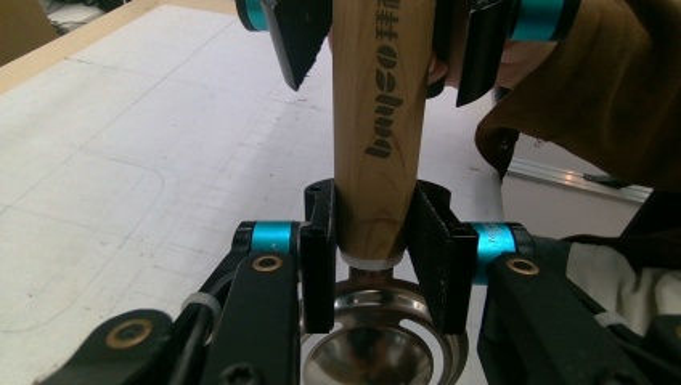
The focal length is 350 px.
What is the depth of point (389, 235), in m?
0.089
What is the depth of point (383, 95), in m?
0.077
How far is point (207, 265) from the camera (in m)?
0.243
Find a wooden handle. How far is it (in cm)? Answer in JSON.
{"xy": [381, 28], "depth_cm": 7.1}
